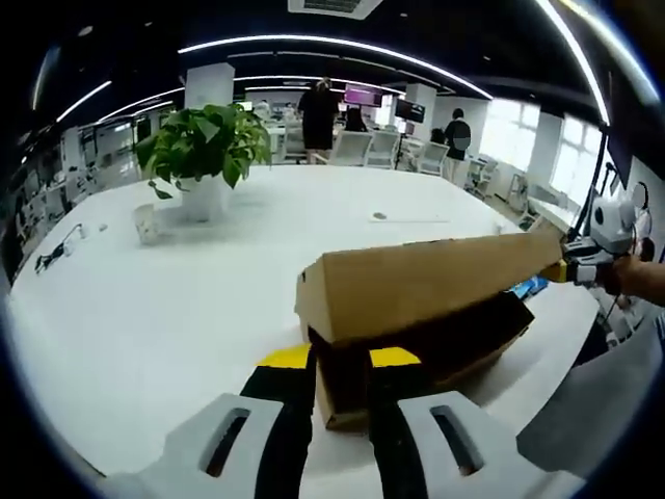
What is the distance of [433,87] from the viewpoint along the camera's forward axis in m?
4.945

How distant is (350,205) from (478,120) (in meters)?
6.134

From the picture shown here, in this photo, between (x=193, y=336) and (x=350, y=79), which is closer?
(x=193, y=336)

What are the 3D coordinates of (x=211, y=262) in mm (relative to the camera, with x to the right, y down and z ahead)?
(-248, 30, 370)

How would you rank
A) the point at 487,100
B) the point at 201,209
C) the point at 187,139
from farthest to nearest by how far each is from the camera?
the point at 487,100
the point at 201,209
the point at 187,139

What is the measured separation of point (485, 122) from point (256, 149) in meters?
6.186

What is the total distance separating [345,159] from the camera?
2142 mm

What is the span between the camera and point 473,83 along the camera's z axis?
3.513m

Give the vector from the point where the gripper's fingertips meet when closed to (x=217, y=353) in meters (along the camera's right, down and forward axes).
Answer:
(-0.156, 0.087, 0.101)

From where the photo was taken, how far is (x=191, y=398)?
0.541ft

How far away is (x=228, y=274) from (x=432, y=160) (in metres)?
3.314

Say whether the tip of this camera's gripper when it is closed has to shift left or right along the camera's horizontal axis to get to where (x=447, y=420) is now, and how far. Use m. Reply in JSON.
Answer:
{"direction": "right", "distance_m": 0.034}

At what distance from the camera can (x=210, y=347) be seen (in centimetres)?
23.0

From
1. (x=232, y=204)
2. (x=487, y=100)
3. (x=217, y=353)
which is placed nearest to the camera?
(x=217, y=353)

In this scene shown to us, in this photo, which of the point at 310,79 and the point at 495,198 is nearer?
the point at 495,198

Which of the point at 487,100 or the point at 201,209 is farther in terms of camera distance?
the point at 487,100

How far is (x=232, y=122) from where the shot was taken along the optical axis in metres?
0.387

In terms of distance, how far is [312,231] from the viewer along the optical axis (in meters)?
0.501

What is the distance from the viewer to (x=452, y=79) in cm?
396.7

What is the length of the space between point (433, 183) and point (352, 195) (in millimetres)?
576

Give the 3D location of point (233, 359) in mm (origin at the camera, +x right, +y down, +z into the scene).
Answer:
(-135, 141, 226)

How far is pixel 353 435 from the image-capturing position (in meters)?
0.169

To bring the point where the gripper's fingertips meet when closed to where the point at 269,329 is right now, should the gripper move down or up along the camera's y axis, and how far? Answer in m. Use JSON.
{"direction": "down", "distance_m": 0.062}

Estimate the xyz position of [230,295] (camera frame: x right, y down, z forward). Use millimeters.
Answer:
(-175, 77, 312)

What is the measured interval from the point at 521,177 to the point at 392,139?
3482 millimetres

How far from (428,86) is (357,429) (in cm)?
739.5

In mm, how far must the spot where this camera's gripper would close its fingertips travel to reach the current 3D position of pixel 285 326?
184
